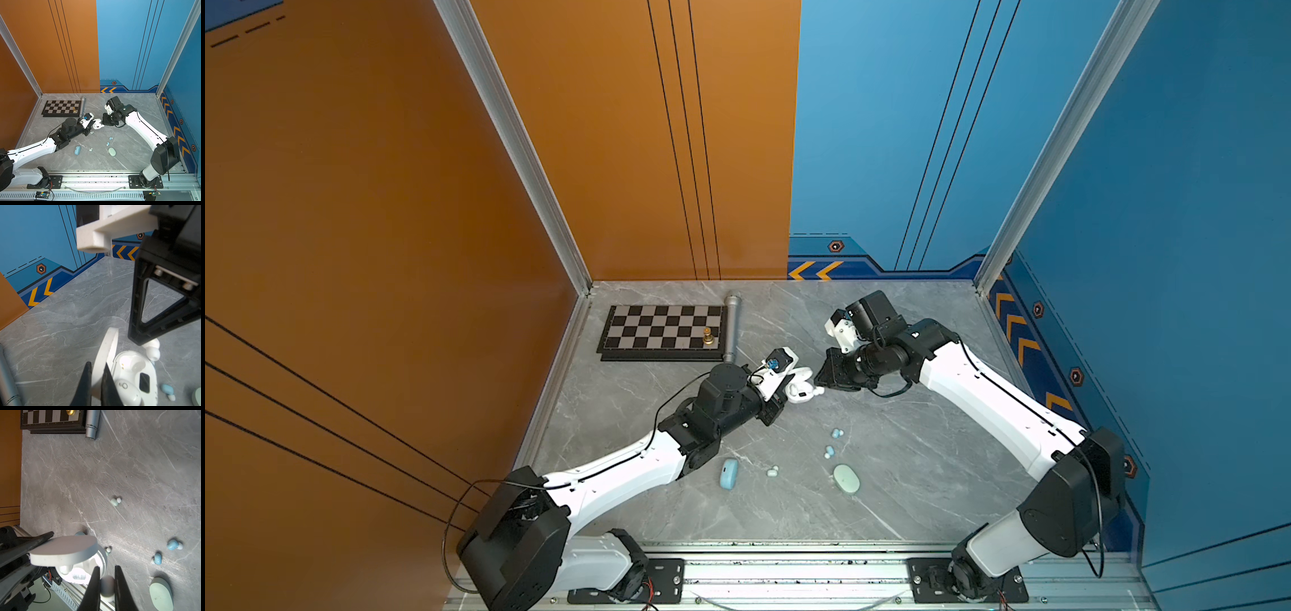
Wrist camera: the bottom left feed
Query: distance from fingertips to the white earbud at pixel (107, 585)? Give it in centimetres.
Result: From the fingertips, the distance to the white earbud at pixel (107, 585) comes to 1.3 centimetres.
